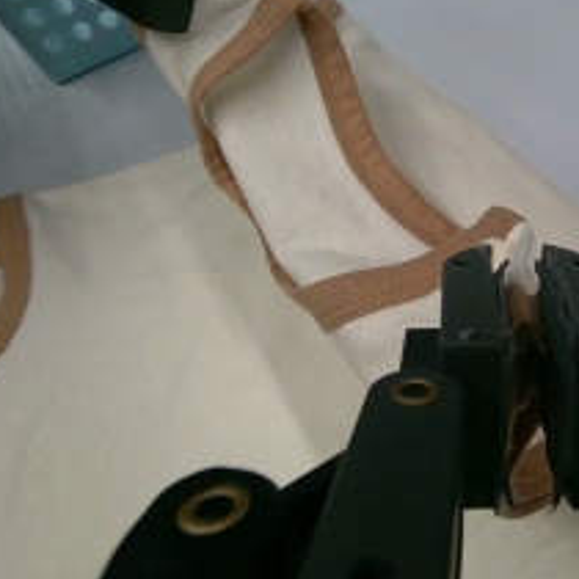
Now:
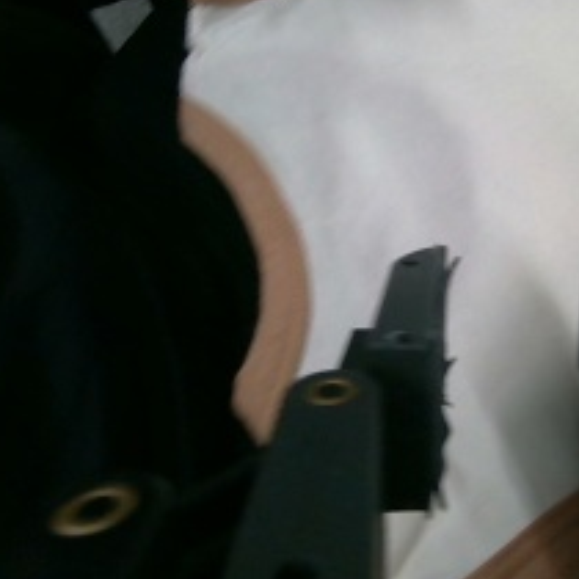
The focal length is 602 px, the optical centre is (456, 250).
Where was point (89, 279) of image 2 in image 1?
out of view
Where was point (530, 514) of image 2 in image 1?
out of view
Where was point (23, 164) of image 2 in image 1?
out of view
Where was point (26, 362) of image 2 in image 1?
out of view
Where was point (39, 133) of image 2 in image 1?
out of view
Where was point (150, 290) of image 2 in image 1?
out of view
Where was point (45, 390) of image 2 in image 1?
out of view
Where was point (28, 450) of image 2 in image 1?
out of view
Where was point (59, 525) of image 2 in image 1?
on the gripper
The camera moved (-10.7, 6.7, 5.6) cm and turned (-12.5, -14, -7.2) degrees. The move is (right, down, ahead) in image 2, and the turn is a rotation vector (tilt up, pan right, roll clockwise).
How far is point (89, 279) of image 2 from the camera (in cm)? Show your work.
In image 1: out of view, so can't triangulate
Depth by eye ~ 21.7 cm
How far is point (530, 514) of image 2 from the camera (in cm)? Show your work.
In image 1: out of view, so can't triangulate
Depth by eye ~ 9.2 cm
